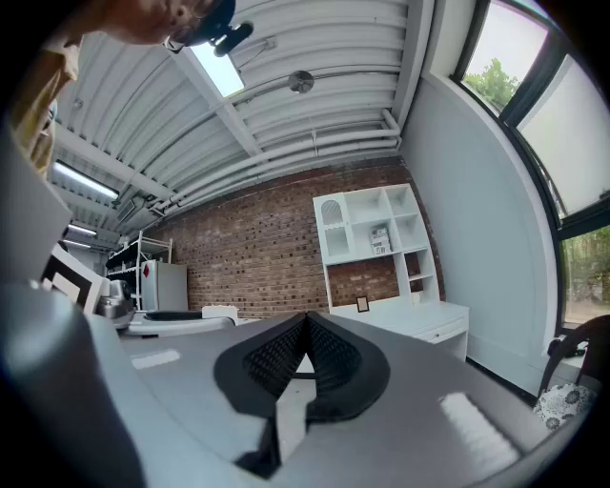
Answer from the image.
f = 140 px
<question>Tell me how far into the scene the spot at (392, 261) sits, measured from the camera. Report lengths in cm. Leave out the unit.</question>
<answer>138.0</answer>
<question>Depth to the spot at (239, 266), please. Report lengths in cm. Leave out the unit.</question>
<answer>171.5</answer>
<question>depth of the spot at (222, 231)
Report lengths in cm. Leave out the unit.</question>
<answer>189.4</answer>
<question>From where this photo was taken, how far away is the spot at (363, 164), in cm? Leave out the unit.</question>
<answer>167.6</answer>
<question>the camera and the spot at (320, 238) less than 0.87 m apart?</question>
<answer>No</answer>
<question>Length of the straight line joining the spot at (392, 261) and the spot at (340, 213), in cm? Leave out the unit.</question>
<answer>75.8</answer>
